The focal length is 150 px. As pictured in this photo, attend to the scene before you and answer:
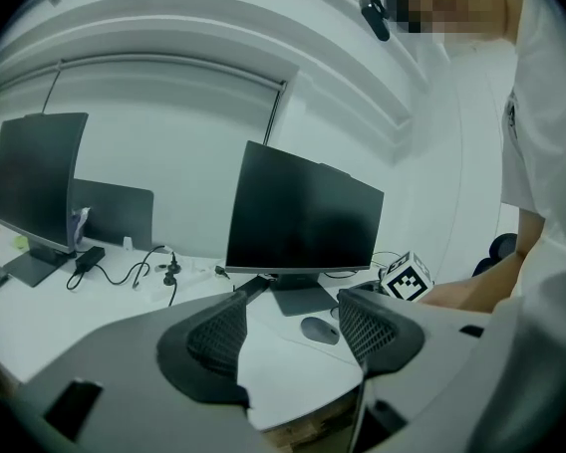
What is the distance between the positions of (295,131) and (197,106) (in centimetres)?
59.3

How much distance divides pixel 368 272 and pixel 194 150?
1.257 meters

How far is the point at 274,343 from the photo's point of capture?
0.305 meters

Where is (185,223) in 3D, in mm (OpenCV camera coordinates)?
(-550, -13, 777)

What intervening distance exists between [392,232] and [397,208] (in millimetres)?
205

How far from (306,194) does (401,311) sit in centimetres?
37.9

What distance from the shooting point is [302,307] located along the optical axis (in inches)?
17.62

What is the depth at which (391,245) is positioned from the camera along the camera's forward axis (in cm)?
106.3

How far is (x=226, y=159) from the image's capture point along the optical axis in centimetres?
78.5

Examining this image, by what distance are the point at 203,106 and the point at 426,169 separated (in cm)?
158.6

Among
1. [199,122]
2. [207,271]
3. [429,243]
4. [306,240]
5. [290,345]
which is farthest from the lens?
[429,243]

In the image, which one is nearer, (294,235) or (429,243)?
(294,235)

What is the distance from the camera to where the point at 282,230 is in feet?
1.304

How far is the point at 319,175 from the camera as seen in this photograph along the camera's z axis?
412 mm

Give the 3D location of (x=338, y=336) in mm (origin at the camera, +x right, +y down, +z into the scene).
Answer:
(144, 300, 341)

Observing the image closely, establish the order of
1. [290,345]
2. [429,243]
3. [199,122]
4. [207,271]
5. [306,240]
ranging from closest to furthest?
[290,345], [306,240], [207,271], [199,122], [429,243]

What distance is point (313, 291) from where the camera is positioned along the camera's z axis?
546 millimetres

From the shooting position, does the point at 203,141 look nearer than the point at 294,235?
No

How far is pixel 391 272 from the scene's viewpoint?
223 millimetres

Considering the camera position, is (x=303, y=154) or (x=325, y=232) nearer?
(x=325, y=232)

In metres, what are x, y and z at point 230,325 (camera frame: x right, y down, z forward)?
(-0.031, 0.057, 0.076)

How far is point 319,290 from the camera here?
22.08 inches

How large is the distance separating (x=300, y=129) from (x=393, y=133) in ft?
3.159
